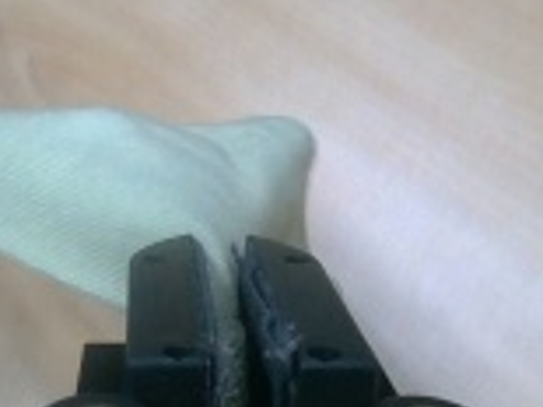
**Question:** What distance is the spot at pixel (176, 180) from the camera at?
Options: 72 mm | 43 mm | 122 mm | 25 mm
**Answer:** 122 mm

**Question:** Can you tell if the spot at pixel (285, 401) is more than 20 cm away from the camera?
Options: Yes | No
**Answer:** No

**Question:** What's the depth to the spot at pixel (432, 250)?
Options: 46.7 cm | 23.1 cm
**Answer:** 23.1 cm

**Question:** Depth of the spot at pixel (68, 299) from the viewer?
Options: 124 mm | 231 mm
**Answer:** 231 mm

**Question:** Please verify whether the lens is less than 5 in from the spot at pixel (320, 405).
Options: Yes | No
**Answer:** Yes

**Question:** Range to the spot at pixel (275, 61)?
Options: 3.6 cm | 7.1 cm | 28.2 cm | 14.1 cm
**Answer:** 28.2 cm

